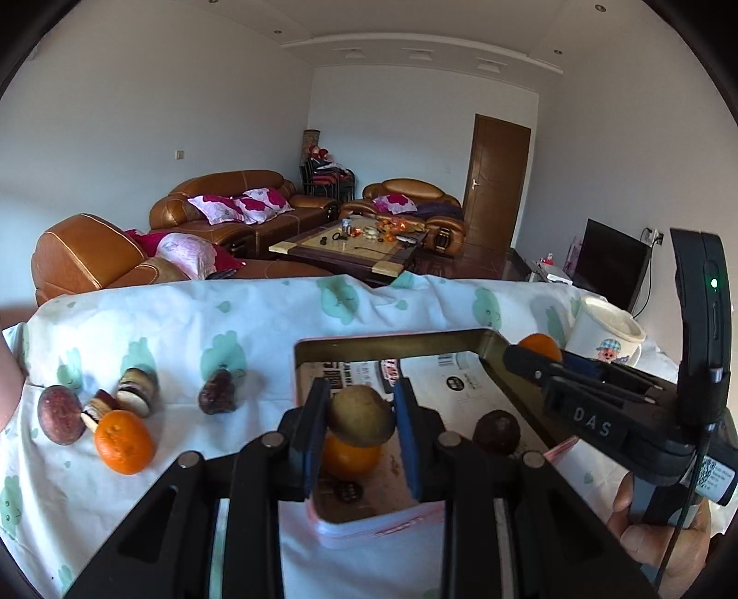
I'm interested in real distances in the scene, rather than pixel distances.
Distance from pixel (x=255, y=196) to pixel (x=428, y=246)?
approximately 2.1 metres
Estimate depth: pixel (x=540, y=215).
approximately 3.1 metres
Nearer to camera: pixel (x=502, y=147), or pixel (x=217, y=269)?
pixel (x=217, y=269)
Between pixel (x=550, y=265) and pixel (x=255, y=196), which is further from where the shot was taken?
pixel (x=255, y=196)
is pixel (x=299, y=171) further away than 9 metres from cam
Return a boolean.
false
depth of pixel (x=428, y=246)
approximately 3.3 metres
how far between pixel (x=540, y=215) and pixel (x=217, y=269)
approximately 3.8 metres
